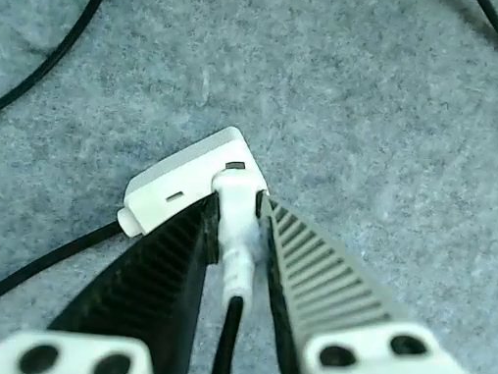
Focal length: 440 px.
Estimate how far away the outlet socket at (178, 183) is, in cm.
15.9
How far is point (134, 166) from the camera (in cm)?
17.3
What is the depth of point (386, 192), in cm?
19.7
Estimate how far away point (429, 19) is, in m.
0.183
